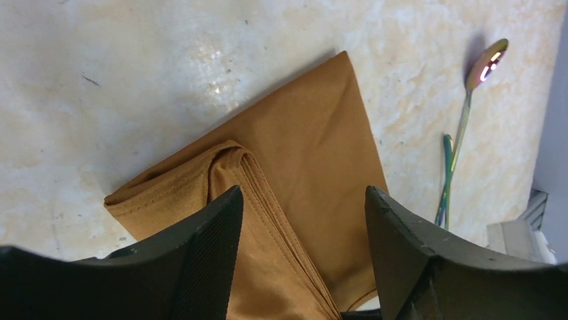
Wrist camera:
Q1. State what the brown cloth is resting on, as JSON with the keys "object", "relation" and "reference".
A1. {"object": "brown cloth", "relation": "on", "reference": "pale speckled surface"}

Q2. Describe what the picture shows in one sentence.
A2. A partly folded brown cloth lies on a pale, speckled surface between two dark gripper fingers, with a spoon and a thin green-handled item off to the right.

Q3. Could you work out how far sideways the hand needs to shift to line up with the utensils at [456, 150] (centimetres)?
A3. 16.6 to the right

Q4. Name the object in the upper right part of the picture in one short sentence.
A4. It is a metal spoon.

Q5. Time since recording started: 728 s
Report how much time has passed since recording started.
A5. 728 s

